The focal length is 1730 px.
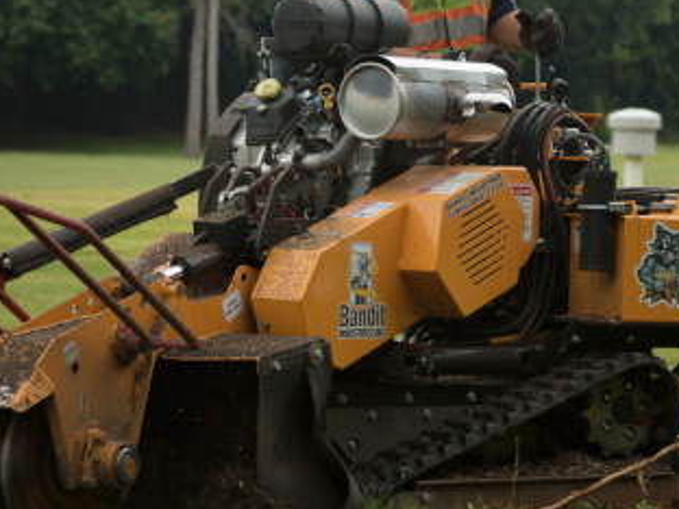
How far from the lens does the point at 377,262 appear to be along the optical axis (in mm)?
6905

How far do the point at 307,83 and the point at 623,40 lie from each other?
61676 millimetres

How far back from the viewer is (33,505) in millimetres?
6320

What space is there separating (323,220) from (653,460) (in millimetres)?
1704

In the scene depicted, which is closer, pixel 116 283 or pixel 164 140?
pixel 116 283

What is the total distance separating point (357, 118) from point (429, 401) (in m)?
1.25

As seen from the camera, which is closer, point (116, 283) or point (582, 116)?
point (116, 283)

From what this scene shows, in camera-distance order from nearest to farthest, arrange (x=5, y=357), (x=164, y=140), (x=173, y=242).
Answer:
(x=5, y=357) → (x=173, y=242) → (x=164, y=140)

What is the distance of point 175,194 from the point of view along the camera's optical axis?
7.78m

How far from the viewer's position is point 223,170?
763 cm

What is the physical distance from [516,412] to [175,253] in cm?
155

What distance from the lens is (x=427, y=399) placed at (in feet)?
23.8

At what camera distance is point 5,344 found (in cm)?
620

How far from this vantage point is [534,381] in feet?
24.3

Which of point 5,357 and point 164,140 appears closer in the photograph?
point 5,357

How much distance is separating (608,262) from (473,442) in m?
1.05

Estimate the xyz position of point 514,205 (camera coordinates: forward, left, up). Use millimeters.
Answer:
(7322, -745, 208)

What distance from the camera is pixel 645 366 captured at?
7700 millimetres

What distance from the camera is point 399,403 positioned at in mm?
7192

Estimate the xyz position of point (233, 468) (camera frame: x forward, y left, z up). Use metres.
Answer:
(6.56, 0.40, -0.81)

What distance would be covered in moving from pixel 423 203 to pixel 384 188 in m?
0.30

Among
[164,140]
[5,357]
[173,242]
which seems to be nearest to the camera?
[5,357]

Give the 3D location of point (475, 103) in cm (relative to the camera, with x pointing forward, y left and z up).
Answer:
(723, -57, 64)
